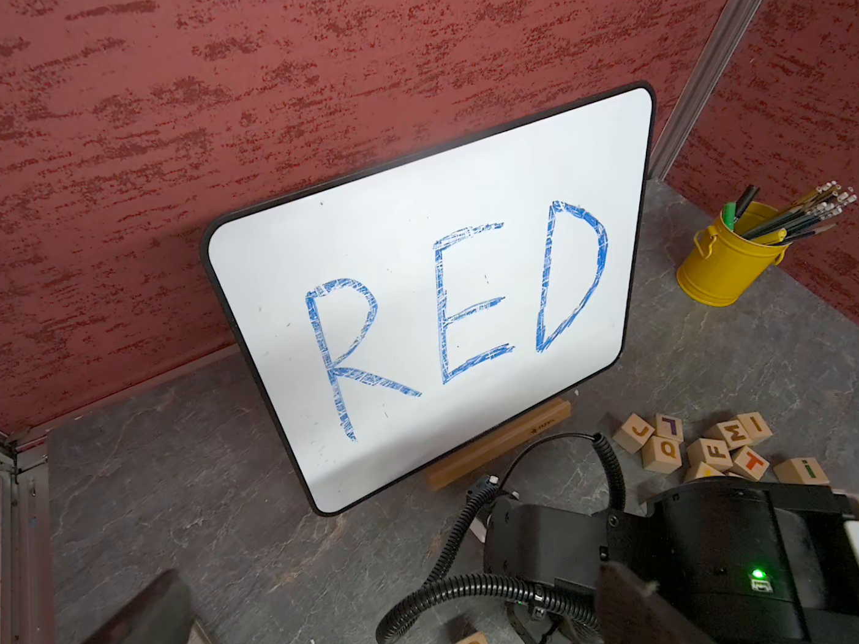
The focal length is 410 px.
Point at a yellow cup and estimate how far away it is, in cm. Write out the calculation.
Pixel: (725, 262)
Edge pixels: (708, 226), (755, 278)
Size in the image = √((755 - 708)² + (278 - 226)²) = 70 px
Real size ≈ 9.7 cm
Distance from the camera = focal length · real size / size in the image = 410 · 9.7 / 70 = 56.8 cm
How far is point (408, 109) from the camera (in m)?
0.50
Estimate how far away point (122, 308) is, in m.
0.51
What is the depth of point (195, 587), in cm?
44.3
